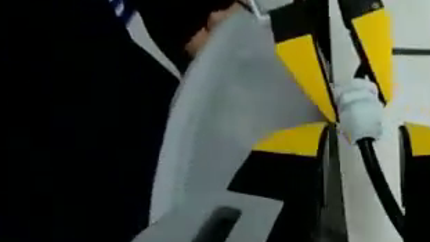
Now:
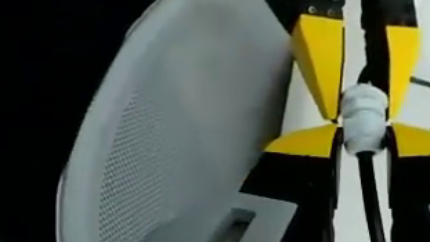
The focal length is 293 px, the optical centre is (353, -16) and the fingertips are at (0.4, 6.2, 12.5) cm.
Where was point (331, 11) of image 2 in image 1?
[299, 30]
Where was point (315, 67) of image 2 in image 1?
[301, 82]
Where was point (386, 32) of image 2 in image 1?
[354, 26]
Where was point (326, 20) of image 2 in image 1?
[297, 39]
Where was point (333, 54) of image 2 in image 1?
[313, 66]
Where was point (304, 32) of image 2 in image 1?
[283, 58]
